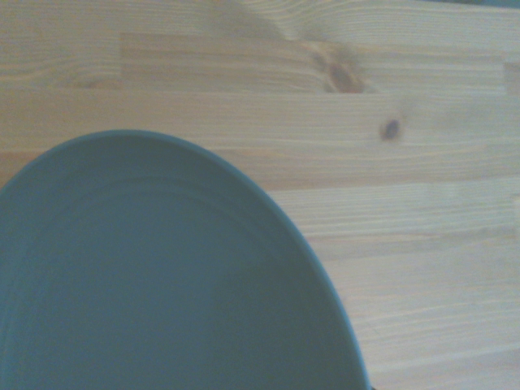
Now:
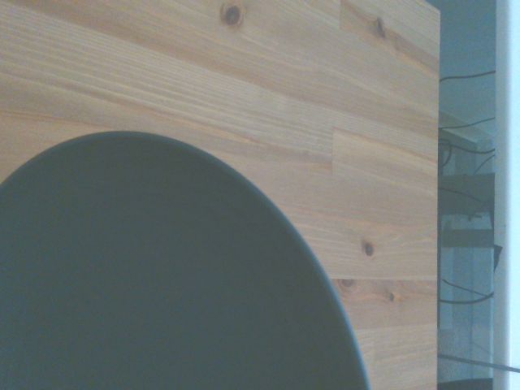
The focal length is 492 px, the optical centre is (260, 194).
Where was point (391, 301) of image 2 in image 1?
out of view
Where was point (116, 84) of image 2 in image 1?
[301, 225]
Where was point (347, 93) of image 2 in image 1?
out of view
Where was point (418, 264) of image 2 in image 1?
out of view
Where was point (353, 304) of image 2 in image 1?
out of view
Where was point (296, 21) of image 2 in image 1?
[456, 107]
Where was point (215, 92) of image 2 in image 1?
[384, 203]
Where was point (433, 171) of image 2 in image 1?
out of view
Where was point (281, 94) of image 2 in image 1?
[450, 182]
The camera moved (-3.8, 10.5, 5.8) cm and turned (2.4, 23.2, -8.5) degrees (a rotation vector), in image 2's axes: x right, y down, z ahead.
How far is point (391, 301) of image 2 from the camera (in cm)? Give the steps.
Same point in image 1: out of view, so can't triangulate
Depth by eye ≈ 50.7 cm
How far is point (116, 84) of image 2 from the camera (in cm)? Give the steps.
Same point in image 1: (301, 225)
Lens distortion: small
Without the rotation = (301, 225) rotated by (-2.4, -23.2, 8.5) degrees = (89, 239)
Parallax in y = 239 - 84 = 155 px
Pixels from centre = 239 - 194 = 45 px
Depth = (focal length · move down - pixels from centre · move ahead) / parallax = (492 · 10.5 - 45 · 5.8) / 155 = (5166 - 261) / 155 = 4905 / 155 = 31.6 cm
